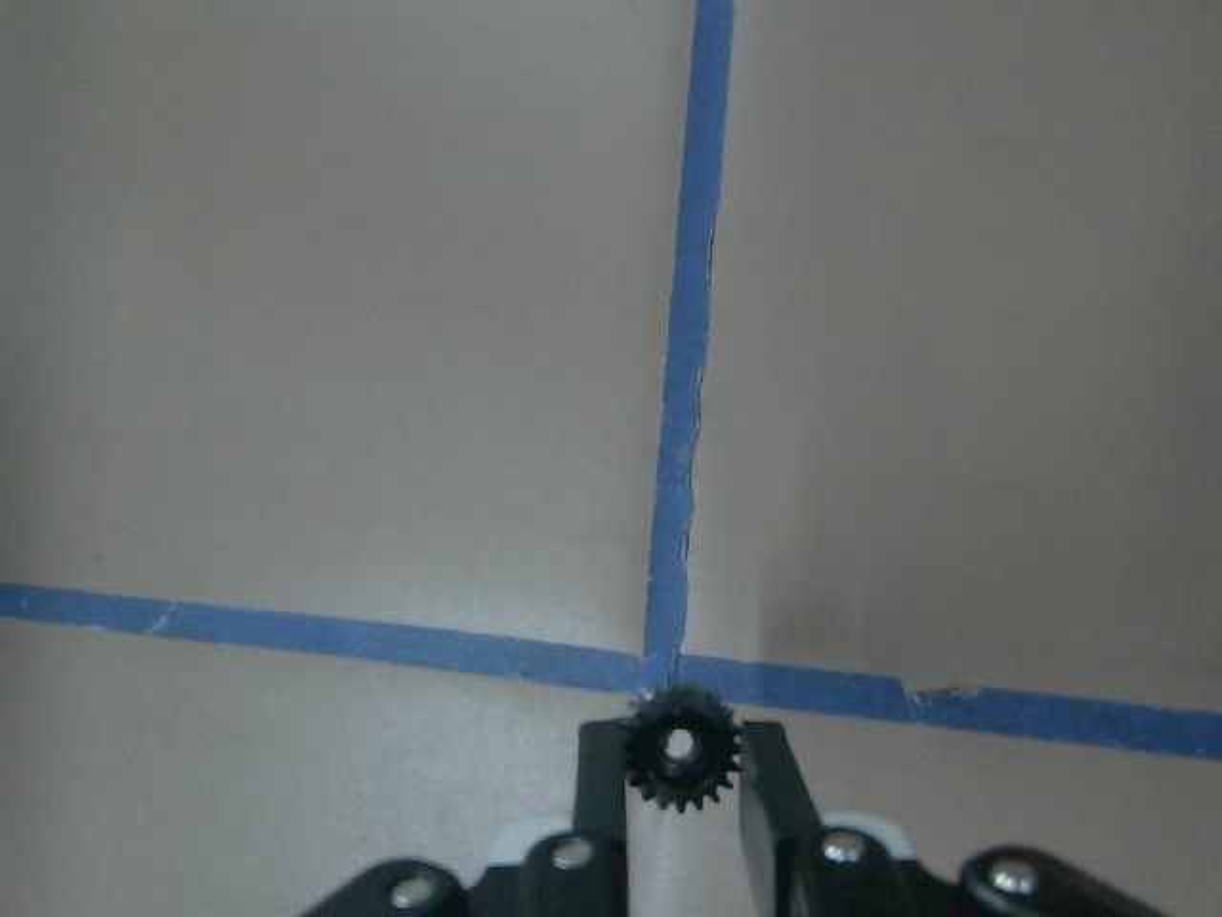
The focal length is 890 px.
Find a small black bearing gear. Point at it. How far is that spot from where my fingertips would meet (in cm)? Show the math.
Where the fingertips would meet: pixel (680, 778), depth ≈ 16.0 cm
Small black bearing gear: pixel (680, 746), depth ≈ 16.2 cm
Forward = object depth - fingertip depth = 16.2 - 16.0 = 0.2 cm
Right of the fingertips ≈ 0.0 cm
Down from the fingertips ≈ -0.5 cm
Straight-line distance = √(forward² + right² + down²) = √(0.2² + 0.0² + (-0.5)²) = 0.5 cm
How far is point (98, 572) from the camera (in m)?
0.25
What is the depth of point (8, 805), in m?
0.25
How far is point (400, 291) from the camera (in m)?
0.24
